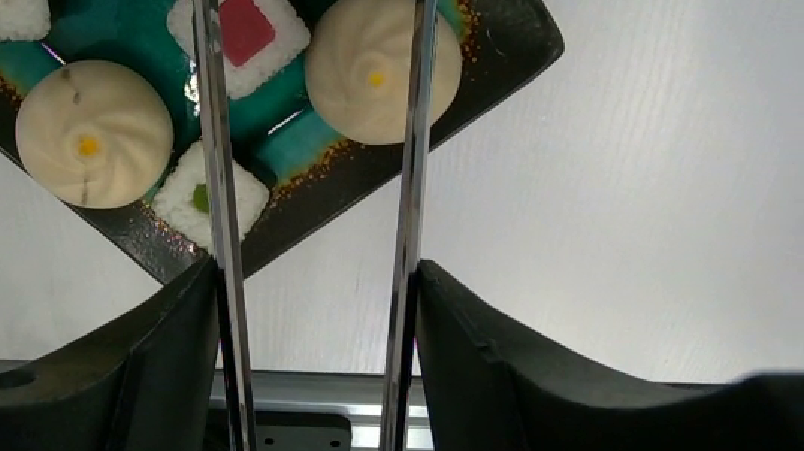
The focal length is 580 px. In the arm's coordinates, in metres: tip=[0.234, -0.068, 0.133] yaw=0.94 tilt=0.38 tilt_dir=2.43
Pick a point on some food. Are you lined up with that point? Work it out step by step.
Food: pixel (381, 63)
Where the gripper would land: (315, 117)
Gap right in the picture ≈ 0.022 m
Gap up in the picture ≈ 0.032 m
Picture right, in the arm's axes = (cos(yaw), sin(yaw)) = (cos(0.94), sin(0.94)) = (0.590, 0.808)
Picture up, in the arm's axes = (-sin(yaw), cos(yaw)) = (-0.808, 0.590)
Move = gap right · picture right + gap up · picture up = 0.022 · (0.590, 0.808) + 0.032 · (-0.808, 0.590) = (-0.013, 0.037) m
Target = tip + move = (0.234, -0.068) + (-0.013, 0.037) = (0.221, -0.031) m
Distance to move = √((-0.013)² + 0.037²) = 0.039 m
Lined up (within 0.02 m)? 0.039 ≥ 0.02, so no
